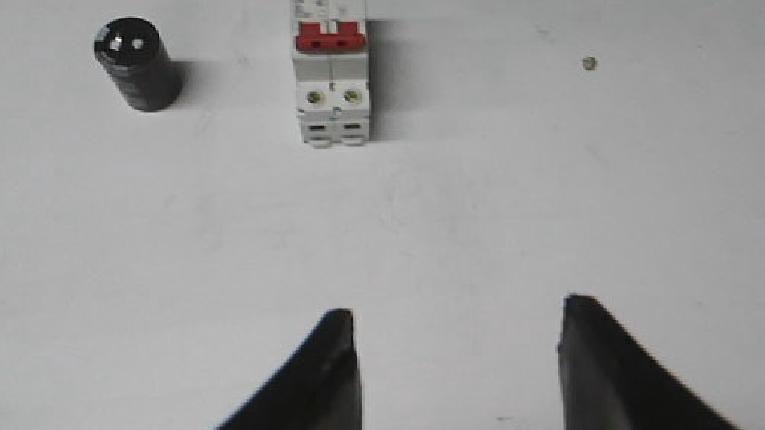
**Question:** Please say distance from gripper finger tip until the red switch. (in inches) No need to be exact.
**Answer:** About 10 inches

